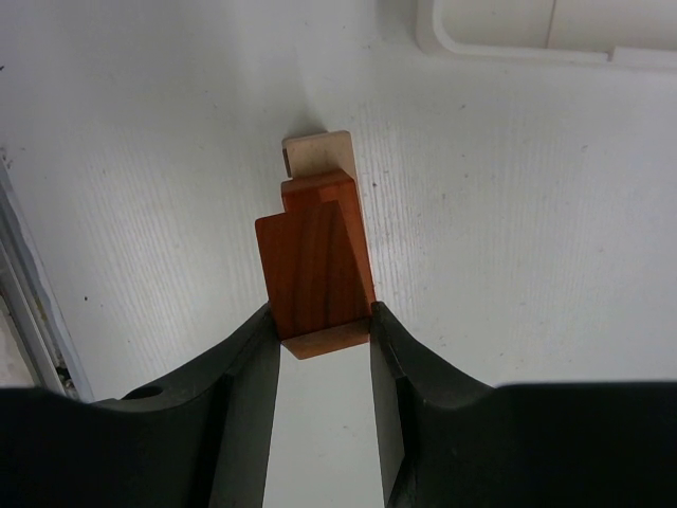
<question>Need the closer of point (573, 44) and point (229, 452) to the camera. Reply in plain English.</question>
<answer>Of point (229, 452) and point (573, 44), the one nearer the lens is point (229, 452).</answer>
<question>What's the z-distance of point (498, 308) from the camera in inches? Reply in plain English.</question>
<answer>The camera is separated from point (498, 308) by 12.5 inches.</answer>
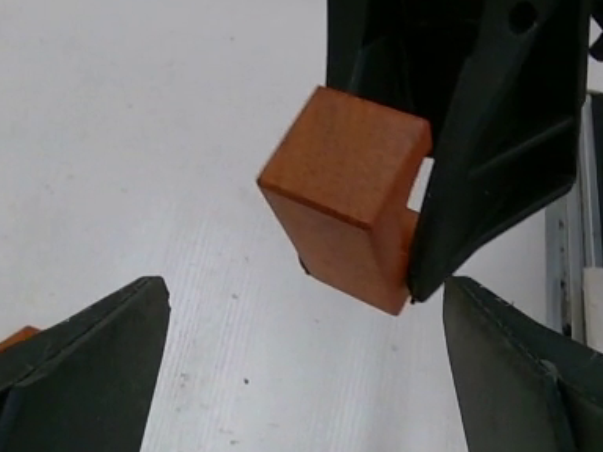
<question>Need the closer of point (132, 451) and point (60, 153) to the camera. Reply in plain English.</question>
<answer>Of point (60, 153) and point (132, 451), the one nearer the lens is point (132, 451).</answer>
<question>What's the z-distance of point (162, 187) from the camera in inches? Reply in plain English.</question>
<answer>The camera is separated from point (162, 187) by 19.8 inches.</answer>
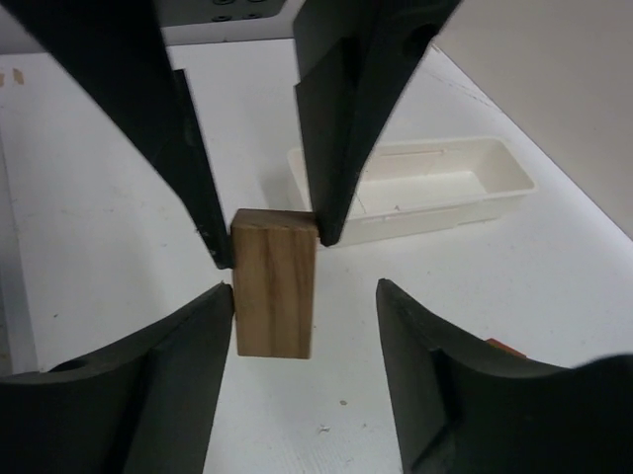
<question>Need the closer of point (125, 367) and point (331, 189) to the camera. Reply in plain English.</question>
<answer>Of point (331, 189) and point (125, 367), the one nearer the lens is point (125, 367).</answer>
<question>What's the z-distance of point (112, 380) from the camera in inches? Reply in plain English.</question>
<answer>The camera is separated from point (112, 380) by 2.5 inches.</answer>
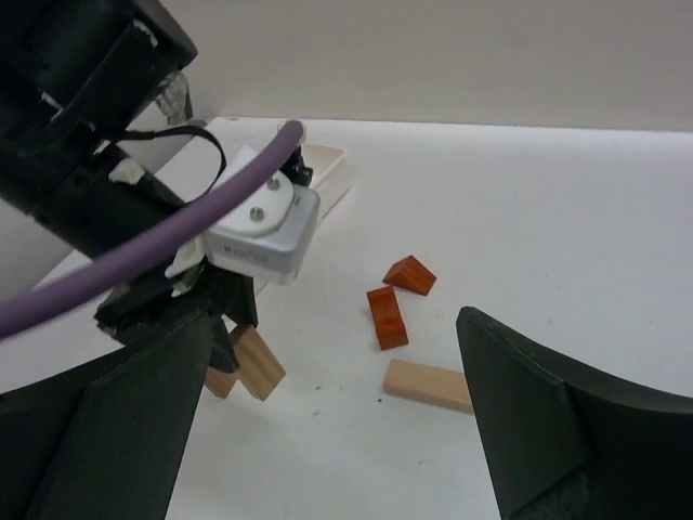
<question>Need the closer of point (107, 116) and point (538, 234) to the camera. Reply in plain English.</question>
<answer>Of point (538, 234) and point (107, 116), the one nearer the lens is point (107, 116).</answer>
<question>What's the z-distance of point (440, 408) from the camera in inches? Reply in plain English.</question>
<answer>The camera is separated from point (440, 408) by 15.3 inches.</answer>
